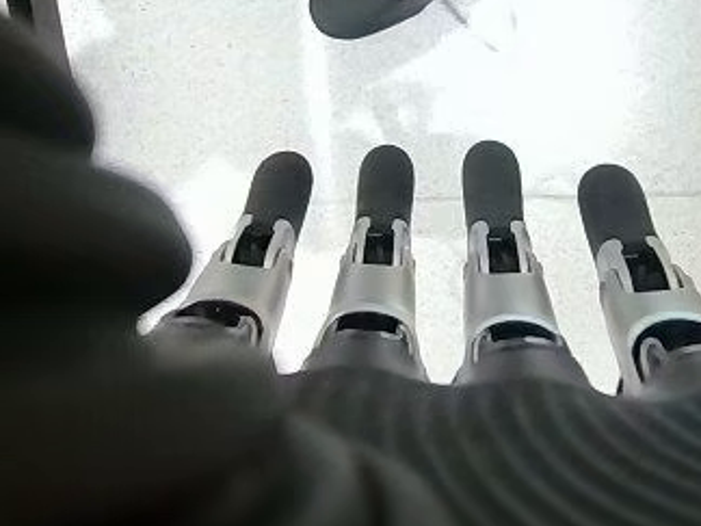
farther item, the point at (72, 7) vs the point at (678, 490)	The point at (72, 7)
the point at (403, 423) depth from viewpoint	3 in
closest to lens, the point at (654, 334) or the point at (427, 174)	The point at (654, 334)
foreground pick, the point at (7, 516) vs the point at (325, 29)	The point at (7, 516)
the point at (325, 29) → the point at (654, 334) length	20 in
